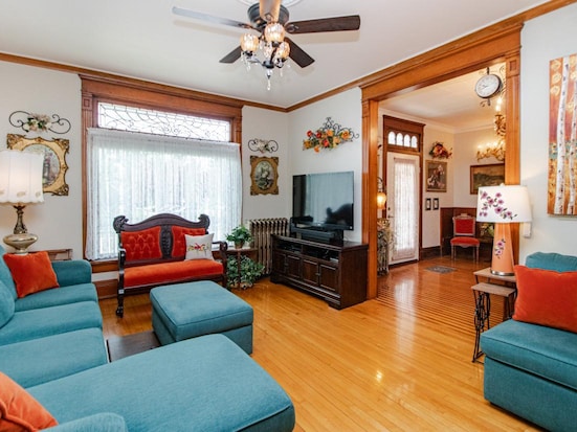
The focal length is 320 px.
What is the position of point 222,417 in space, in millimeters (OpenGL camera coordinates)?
(-258, -794, -1262)

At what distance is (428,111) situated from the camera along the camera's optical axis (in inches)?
235

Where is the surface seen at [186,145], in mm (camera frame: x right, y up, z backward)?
(-1495, 1034, -4746)

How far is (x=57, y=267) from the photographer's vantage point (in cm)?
311

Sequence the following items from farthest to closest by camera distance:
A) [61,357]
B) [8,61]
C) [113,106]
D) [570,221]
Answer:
[113,106] > [8,61] > [570,221] > [61,357]

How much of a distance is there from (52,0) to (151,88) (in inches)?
73.5

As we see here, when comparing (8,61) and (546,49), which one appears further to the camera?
(8,61)

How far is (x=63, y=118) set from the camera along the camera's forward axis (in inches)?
158

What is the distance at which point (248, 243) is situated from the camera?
5.10 meters

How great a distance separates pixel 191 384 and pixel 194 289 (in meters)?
1.62

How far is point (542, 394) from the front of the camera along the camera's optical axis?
6.03ft

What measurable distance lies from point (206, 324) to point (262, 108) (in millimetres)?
4058

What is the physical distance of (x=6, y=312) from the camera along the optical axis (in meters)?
2.15

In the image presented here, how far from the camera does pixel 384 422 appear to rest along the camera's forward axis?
194 cm

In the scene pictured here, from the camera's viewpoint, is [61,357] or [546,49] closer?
[61,357]

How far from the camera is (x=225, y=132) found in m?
5.27

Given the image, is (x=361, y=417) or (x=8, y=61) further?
(x=8, y=61)

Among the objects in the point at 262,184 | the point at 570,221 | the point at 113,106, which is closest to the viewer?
the point at 570,221

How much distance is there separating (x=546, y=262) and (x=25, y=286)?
4.13 m

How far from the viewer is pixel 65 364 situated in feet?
5.45

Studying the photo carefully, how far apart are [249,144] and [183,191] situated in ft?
4.51

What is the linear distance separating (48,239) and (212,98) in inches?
114

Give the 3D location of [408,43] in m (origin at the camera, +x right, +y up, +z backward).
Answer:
(1.24, 1.78, -3.27)
